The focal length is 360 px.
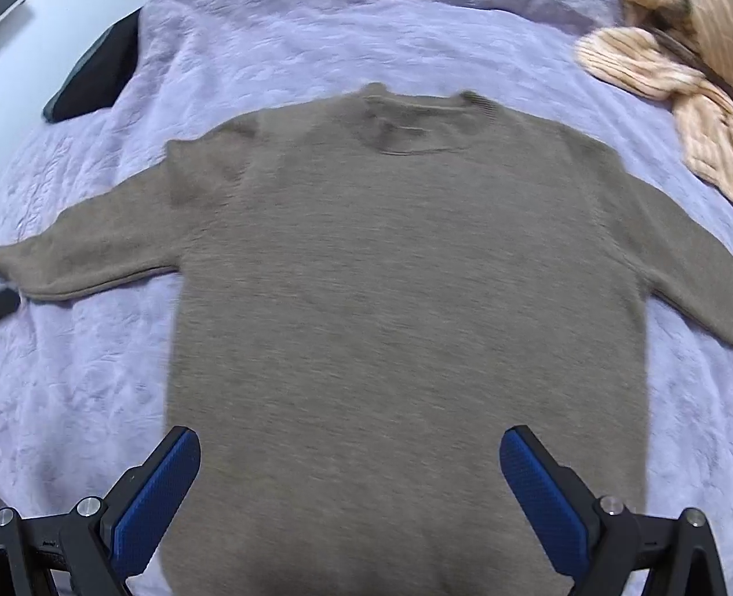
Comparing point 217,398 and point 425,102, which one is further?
point 425,102

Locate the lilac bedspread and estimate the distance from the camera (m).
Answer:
[300, 31], 0.418 m

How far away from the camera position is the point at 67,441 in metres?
0.23

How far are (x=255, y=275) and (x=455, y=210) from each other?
0.17 m

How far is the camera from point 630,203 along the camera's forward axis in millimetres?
279

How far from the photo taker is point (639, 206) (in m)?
0.28

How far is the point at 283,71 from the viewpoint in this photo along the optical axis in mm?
379

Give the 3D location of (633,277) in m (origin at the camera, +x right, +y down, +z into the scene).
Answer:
(0.238, -0.024, 0.253)

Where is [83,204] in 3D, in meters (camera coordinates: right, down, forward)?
(-0.340, -0.122, 0.322)

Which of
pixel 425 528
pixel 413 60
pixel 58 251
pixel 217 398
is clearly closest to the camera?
pixel 425 528

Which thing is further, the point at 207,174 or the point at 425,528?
the point at 207,174

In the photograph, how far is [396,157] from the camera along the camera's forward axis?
1.020 feet

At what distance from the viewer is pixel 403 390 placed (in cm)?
23.5

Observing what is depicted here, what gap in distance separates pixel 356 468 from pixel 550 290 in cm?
19.6

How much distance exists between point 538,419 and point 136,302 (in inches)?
13.73

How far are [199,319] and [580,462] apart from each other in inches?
12.38

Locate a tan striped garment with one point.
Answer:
(701, 82)

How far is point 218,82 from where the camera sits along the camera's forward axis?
38.0cm

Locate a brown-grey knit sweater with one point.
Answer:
(404, 292)

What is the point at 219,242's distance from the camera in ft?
0.95
